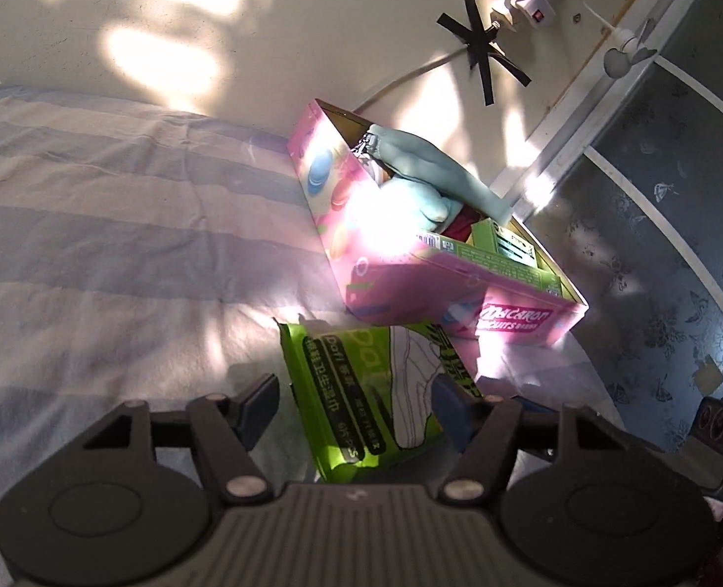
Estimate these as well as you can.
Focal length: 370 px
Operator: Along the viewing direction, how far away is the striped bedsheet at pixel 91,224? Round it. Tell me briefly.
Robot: Roughly 18 centimeters from the viewpoint.
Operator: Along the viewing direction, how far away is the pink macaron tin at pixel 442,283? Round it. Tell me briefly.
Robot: Roughly 24 centimeters from the viewpoint.
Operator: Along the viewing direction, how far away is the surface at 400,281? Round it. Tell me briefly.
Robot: Roughly 23 centimeters from the viewpoint.
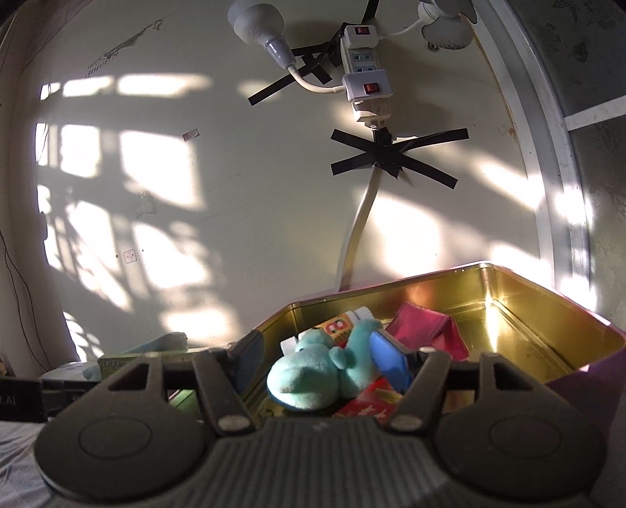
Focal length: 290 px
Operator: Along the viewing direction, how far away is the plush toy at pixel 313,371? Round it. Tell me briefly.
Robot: Roughly 22 centimeters from the viewpoint.
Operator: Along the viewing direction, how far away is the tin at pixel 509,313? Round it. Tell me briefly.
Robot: Roughly 31 centimeters from the viewpoint.
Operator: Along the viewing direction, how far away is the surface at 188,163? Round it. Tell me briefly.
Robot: Roughly 45 centimeters from the viewpoint.
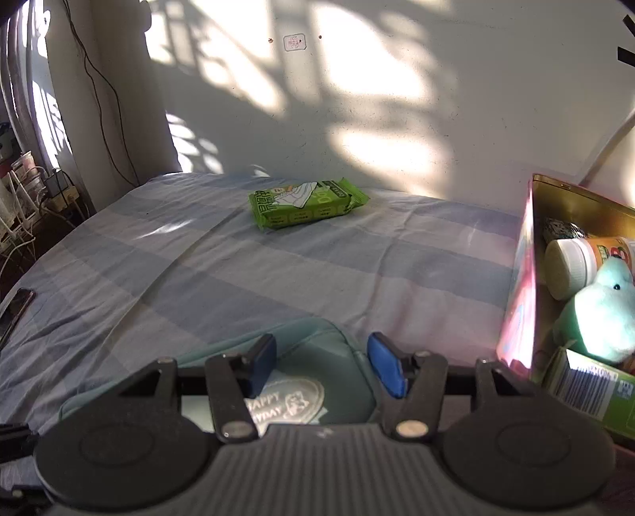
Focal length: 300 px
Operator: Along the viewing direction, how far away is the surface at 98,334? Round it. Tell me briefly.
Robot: Roughly 22 centimeters from the viewpoint.
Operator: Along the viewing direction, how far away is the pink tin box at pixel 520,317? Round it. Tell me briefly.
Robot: Roughly 13 centimeters from the viewpoint.
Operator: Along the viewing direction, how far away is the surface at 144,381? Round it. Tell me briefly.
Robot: Roughly 7 centimeters from the viewpoint.
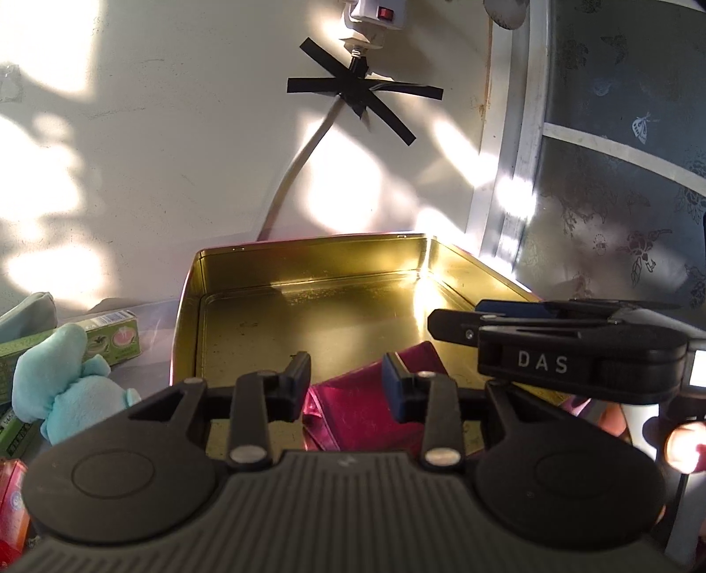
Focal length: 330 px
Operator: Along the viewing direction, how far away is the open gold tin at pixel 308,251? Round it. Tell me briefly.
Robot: Roughly 39 centimeters from the viewpoint.
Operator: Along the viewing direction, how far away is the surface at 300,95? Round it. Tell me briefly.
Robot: Roughly 34 centimeters from the viewpoint.
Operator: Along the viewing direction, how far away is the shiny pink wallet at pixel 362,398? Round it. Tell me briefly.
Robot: Roughly 19 centimeters from the viewpoint.
